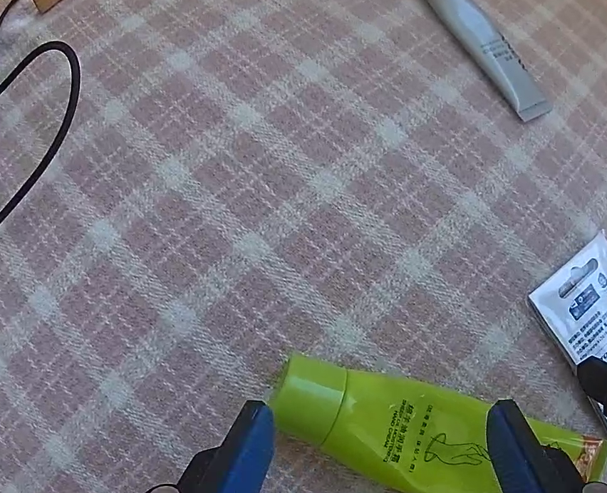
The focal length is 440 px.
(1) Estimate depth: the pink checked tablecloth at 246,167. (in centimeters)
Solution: Approx. 16.5 cm.
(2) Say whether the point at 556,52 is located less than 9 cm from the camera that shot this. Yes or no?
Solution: No.
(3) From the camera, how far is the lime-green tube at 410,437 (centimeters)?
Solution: Approx. 12.5 cm.
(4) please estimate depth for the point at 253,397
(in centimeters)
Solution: Approx. 14.2 cm.
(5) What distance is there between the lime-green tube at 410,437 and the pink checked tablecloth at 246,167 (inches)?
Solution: Approx. 4.4 in.
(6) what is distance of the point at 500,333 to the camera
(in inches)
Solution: Approx. 5.9 in.
